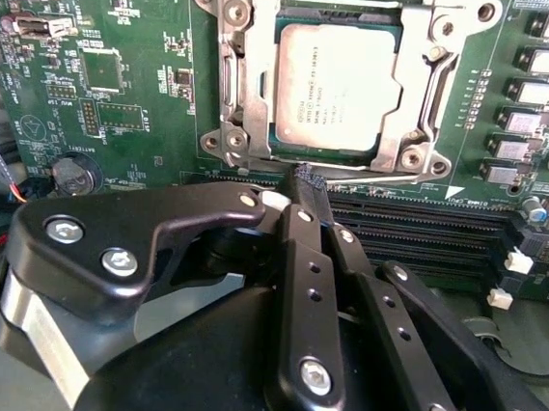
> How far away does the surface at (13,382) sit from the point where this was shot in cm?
13.5 cm
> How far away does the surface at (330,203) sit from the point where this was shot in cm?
16.6 cm
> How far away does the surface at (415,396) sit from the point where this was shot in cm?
6.7 cm
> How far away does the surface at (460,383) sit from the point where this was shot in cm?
9.2 cm
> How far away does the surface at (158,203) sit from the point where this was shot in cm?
9.5 cm
